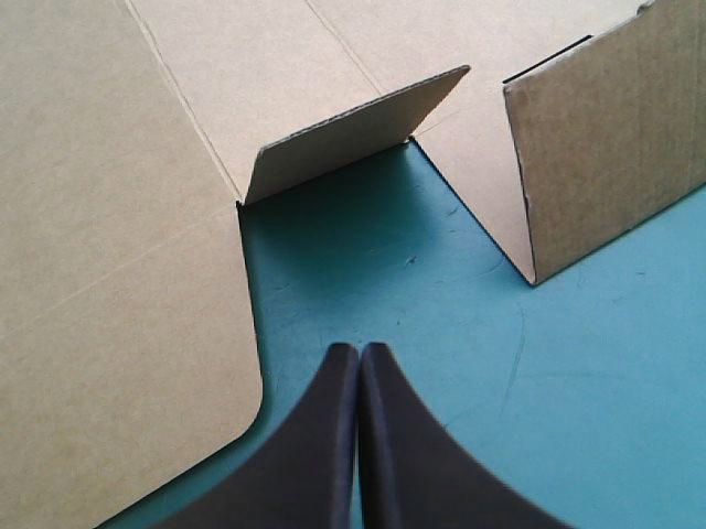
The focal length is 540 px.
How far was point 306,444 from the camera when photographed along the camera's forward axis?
0.079 metres

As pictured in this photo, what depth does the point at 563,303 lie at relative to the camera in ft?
0.799

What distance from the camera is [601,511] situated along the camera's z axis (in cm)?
20.6

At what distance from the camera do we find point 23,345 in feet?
0.834

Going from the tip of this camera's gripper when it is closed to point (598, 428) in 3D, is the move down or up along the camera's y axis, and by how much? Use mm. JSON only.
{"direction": "down", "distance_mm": 43}

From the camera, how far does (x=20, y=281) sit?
0.885 ft

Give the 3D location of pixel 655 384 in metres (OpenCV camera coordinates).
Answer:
(0.124, 0.059, 0.225)

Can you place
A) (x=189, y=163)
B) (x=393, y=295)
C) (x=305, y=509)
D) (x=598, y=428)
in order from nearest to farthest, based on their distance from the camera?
(x=305, y=509) < (x=598, y=428) < (x=393, y=295) < (x=189, y=163)

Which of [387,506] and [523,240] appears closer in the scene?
[387,506]

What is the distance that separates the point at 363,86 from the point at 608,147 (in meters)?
0.141

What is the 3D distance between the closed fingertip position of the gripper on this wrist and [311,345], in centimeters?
12.5

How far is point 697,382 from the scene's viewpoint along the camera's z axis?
224 millimetres

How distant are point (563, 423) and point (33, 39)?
1.222ft

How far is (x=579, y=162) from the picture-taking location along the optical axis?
8.52 inches

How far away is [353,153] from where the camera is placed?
0.867 ft

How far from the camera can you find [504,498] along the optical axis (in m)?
0.066

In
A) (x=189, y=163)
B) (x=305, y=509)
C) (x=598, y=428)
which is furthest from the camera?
(x=189, y=163)

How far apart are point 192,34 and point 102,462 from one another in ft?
0.805

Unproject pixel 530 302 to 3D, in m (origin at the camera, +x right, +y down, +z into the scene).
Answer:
(0.080, 0.029, 0.245)

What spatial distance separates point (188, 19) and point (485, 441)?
0.297 metres

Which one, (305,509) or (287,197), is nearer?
(305,509)

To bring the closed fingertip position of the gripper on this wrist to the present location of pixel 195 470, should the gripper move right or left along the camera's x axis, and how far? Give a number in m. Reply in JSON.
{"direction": "left", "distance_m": 0.065}

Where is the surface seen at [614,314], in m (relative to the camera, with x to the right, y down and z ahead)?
(0.115, 0.033, 0.239)

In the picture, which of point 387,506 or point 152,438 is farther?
point 152,438

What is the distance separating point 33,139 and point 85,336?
129 millimetres

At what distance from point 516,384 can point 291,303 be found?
105 mm

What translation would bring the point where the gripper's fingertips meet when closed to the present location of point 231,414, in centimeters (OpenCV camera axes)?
(-5.3, 4.3, 11.0)
